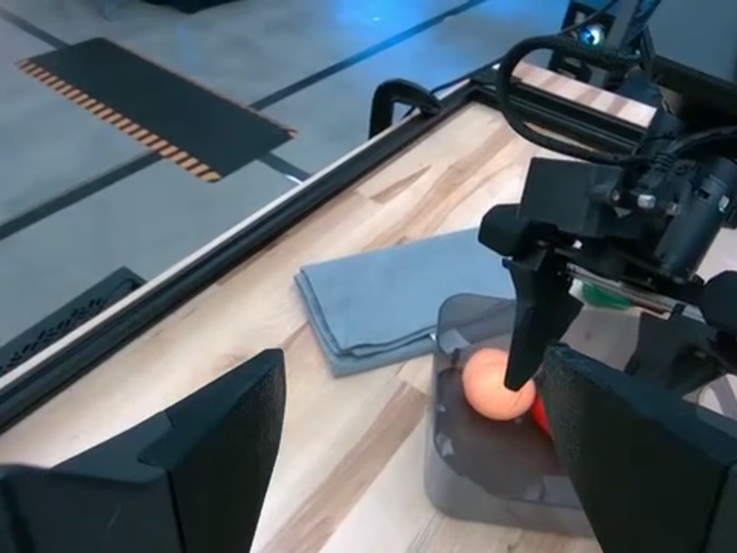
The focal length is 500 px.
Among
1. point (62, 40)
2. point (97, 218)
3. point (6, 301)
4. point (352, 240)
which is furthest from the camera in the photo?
point (62, 40)

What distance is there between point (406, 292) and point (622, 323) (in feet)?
0.589

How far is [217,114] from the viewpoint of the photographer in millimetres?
2371

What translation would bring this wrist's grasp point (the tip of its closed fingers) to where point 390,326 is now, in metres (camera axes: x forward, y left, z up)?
(0.319, -0.010, -0.023)

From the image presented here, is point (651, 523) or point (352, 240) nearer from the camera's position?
point (651, 523)

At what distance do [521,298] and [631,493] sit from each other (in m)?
0.235

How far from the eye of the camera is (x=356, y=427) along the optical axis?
0.374 meters

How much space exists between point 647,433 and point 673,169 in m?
0.214

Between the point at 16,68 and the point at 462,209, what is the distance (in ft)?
9.552

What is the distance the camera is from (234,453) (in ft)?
0.251

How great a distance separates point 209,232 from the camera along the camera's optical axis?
5.882ft

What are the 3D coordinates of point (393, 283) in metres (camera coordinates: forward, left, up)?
(0.464, -0.023, -0.006)

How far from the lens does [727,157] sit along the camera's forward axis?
24.2 centimetres

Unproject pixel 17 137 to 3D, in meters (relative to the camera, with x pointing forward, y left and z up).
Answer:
(2.111, 1.511, 0.598)

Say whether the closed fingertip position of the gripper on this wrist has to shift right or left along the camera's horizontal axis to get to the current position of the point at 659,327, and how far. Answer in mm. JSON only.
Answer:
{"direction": "right", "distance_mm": 129}

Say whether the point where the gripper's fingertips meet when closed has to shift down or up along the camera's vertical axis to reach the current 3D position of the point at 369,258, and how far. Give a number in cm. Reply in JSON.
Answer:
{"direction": "up", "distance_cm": 3.7}

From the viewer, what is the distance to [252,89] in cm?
255.5

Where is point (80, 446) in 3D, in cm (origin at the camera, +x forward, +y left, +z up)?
(34.5, 20.4, -12.0)

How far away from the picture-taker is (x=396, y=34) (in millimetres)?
3207

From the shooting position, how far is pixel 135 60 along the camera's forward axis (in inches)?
105.65

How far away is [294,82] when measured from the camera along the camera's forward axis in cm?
265.6

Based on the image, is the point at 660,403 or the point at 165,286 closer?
the point at 660,403

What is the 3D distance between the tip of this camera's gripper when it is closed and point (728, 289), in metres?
0.174

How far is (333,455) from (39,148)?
7.518 ft

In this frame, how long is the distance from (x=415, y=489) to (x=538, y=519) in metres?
0.082

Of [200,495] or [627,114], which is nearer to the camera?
[200,495]

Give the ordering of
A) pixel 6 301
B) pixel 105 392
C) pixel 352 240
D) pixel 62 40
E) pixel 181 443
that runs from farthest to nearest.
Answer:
1. pixel 62 40
2. pixel 6 301
3. pixel 352 240
4. pixel 105 392
5. pixel 181 443
